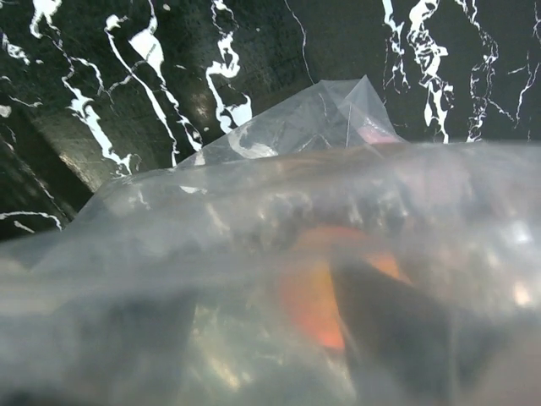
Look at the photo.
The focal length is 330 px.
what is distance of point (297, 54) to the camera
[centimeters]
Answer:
19.8cm.
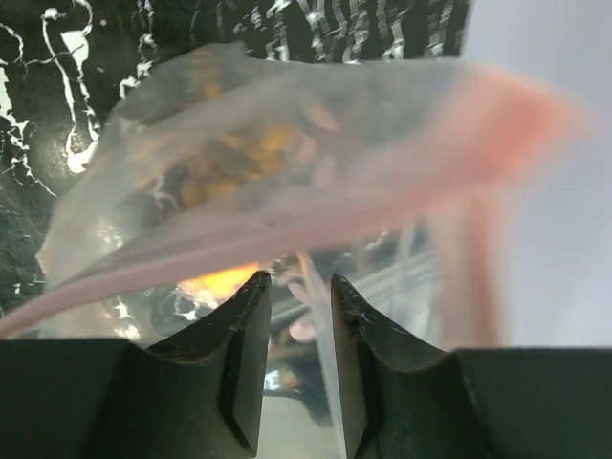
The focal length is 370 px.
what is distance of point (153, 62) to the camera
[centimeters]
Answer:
27.0cm.
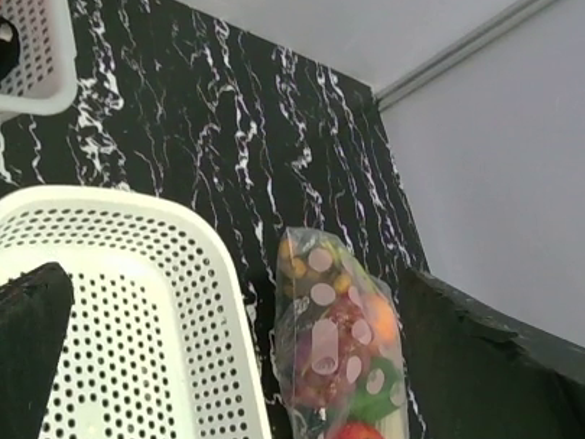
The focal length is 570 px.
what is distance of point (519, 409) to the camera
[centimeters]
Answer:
9.0cm.
